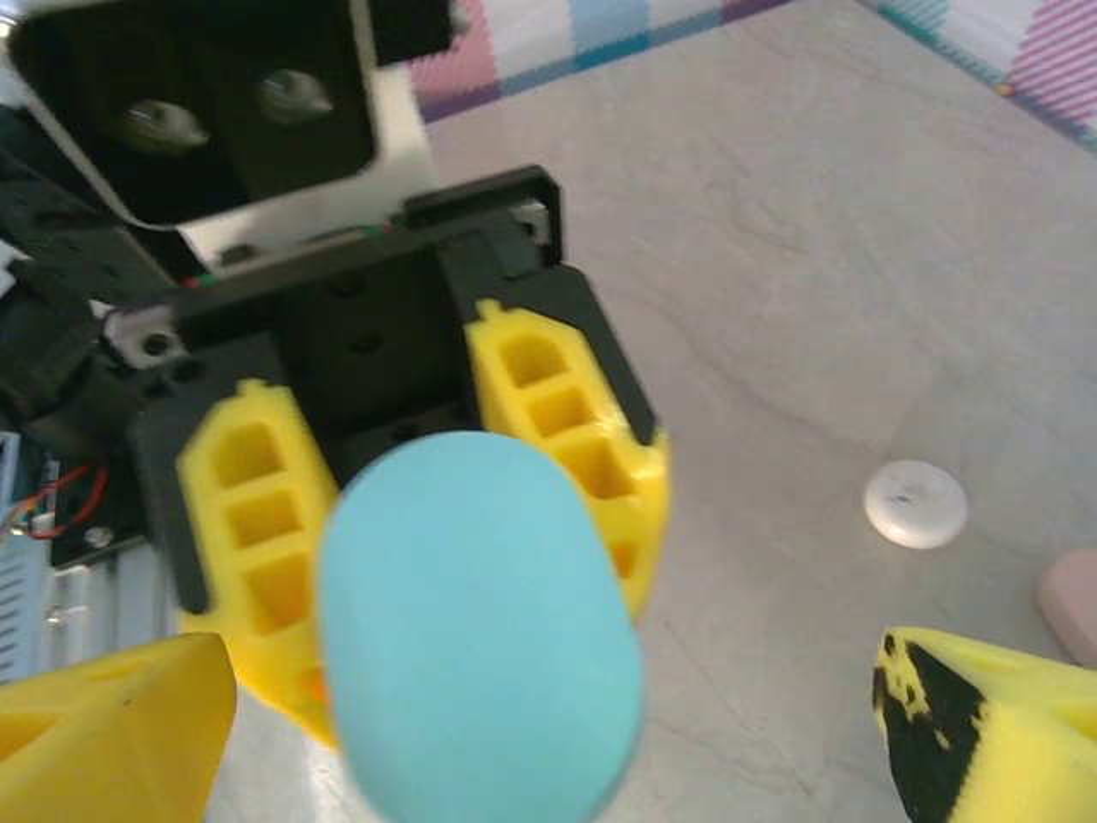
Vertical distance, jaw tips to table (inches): 10.4
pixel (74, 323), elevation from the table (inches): 4.2
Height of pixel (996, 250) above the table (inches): 0.0
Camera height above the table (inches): 14.2
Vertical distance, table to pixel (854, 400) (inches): 0.0
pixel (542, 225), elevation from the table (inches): 10.3
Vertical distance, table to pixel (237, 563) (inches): 10.6
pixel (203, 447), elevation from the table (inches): 10.9
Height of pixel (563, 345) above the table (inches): 10.5
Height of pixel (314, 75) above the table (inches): 12.4
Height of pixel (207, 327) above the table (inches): 10.8
